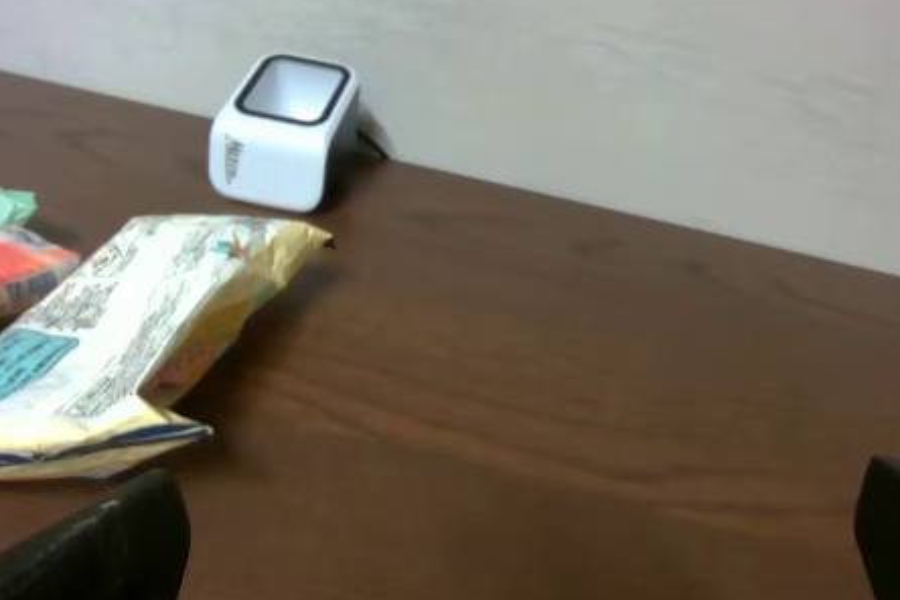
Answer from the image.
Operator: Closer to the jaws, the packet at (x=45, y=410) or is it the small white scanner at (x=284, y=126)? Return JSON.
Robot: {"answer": "packet"}
